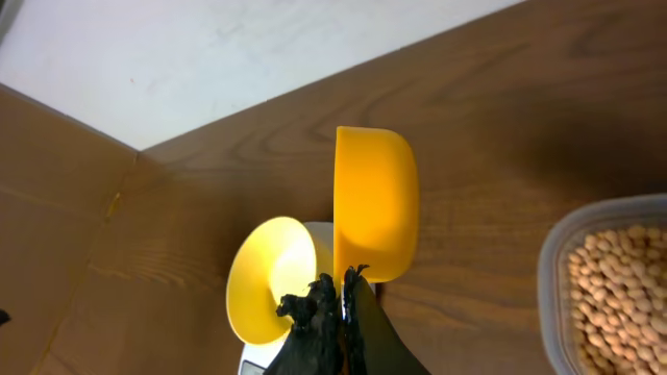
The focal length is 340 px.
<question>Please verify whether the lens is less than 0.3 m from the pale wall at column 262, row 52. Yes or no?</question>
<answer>No.</answer>
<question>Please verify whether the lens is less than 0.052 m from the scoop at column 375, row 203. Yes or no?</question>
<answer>No.</answer>
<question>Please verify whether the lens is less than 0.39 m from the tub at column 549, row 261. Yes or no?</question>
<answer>Yes.</answer>
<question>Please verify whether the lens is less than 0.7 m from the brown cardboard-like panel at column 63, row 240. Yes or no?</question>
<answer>No.</answer>
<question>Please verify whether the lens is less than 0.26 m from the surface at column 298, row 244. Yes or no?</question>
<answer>No.</answer>
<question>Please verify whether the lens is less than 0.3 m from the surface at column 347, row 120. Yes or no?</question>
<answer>No.</answer>
